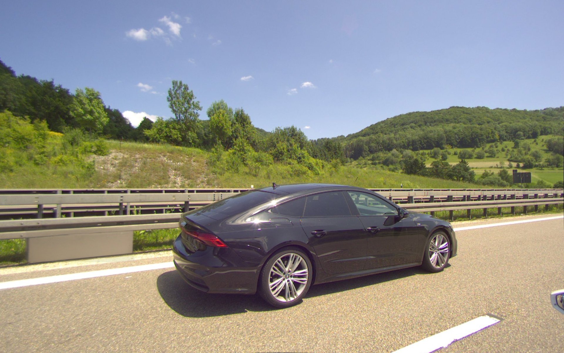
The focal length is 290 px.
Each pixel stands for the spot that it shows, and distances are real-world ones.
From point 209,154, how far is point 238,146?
3823mm

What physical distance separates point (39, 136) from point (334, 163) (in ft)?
115

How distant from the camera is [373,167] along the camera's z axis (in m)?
47.5

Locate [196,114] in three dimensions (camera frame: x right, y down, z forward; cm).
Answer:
(-1673, -1177, 5540)

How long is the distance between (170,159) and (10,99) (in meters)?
58.9

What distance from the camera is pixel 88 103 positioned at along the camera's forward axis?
31751 millimetres

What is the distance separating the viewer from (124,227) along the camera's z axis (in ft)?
18.6

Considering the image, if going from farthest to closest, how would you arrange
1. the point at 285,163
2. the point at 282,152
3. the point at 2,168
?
the point at 282,152 → the point at 285,163 → the point at 2,168

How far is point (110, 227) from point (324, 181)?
3250 cm

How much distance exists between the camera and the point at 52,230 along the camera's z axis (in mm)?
5090

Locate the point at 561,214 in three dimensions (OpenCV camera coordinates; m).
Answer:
(12.53, 1.57, 13.09)

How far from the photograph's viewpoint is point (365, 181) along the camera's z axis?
1593 inches

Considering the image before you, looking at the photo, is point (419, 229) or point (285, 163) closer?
point (419, 229)

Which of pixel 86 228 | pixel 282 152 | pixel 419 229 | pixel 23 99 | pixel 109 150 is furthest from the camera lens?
pixel 23 99

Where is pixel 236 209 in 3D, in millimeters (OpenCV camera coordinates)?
(-552, 339, 3362)

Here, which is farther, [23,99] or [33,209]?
[23,99]

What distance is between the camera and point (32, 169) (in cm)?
2376

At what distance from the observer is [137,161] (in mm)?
30336

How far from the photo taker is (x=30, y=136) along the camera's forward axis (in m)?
27.1

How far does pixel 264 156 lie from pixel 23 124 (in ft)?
84.1

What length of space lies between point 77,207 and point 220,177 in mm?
24206

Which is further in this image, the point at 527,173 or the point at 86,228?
the point at 527,173

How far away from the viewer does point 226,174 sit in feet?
105
